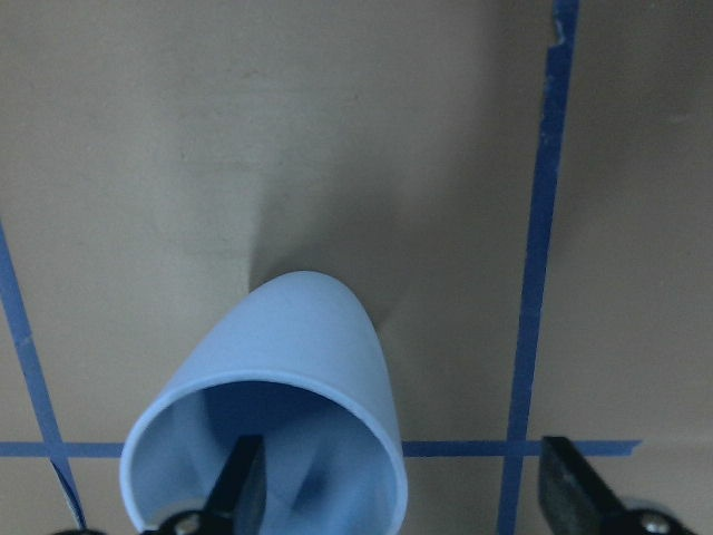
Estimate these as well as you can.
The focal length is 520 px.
| front-most of the cup at pixel (302,347), pixel (210,260) | the cup at pixel (302,347) |
| distance camera to pixel (666,464) | 26.8 cm |
| pixel (94,65) depth (from camera) | 20.1 cm |
